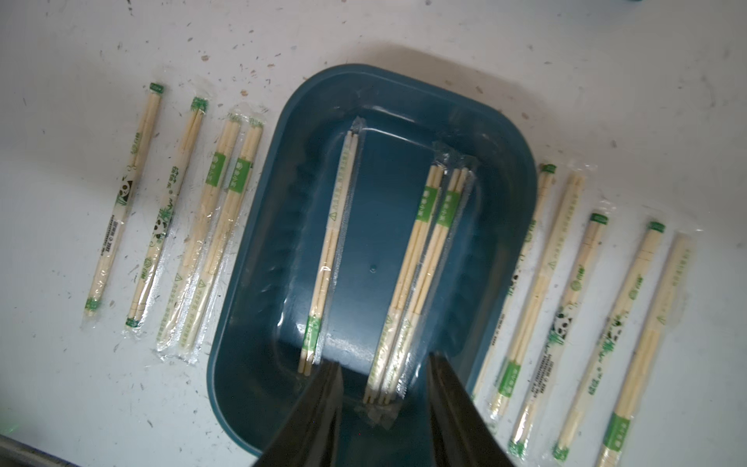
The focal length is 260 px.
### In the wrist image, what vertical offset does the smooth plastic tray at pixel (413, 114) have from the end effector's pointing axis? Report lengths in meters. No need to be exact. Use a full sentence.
The gripper-frame vertical offset from the gripper line to the smooth plastic tray comes out to 0.07 meters up.

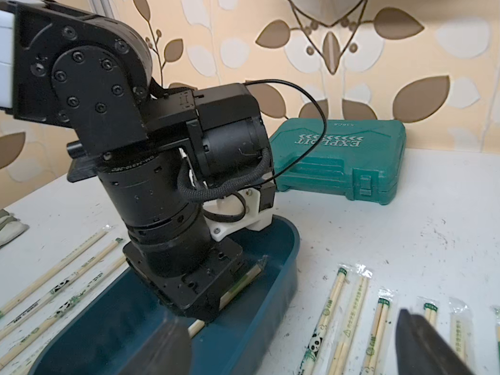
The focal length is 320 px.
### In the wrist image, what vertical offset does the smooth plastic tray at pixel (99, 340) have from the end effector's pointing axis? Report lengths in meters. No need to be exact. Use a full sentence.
The gripper-frame vertical offset from the gripper line to the smooth plastic tray at pixel (99, 340) comes out to 0.20 meters down.

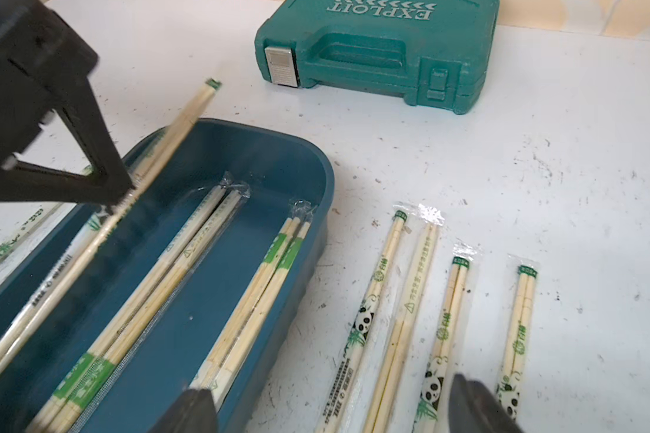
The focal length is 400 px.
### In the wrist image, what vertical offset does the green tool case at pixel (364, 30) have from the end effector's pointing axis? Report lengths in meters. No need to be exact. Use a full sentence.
The gripper-frame vertical offset from the gripper line to the green tool case comes out to 0.04 meters up.

